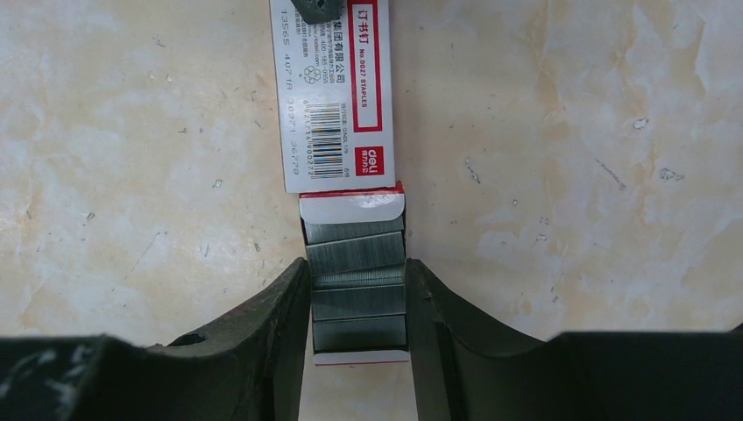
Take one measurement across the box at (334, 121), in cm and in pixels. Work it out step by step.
Actual span ≈ 5.5 cm
Edges: (330, 22), (337, 190)
Apparent span = √((337 - 330)² + (190 - 22)²) = 168 px
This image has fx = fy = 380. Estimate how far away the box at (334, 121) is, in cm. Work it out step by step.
Depth = focal length × actual span / apparent span = 380 × 5.5 / 168 = 12.4 cm
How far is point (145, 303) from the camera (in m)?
0.15
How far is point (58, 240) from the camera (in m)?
0.14
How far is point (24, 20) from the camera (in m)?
0.13
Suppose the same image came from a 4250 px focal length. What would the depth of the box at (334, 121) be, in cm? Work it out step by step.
Depth = focal length × actual span / apparent span = 4250 × 5.5 / 168 = 139.1 cm
